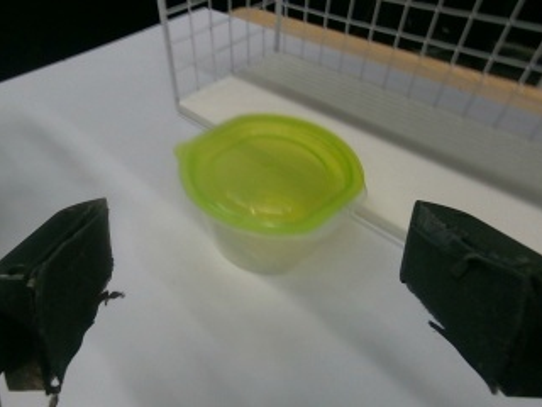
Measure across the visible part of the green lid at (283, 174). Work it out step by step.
Physical size ≈ 10.3 cm
Opposite edges: (180, 174), (361, 174)
Apparent size = 361 - 180 = 181 px
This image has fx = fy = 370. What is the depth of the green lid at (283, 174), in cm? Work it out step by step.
Depth = focal length · physical size / apparent size = 370 · 10.3 / 181 = 21.1 cm
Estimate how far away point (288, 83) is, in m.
0.379
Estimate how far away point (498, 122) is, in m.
0.313
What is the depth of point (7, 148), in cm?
34.8
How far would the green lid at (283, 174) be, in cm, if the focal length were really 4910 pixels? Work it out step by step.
Depth = focal length · physical size / apparent size = 4910 · 10.3 / 181 = 279.4 cm
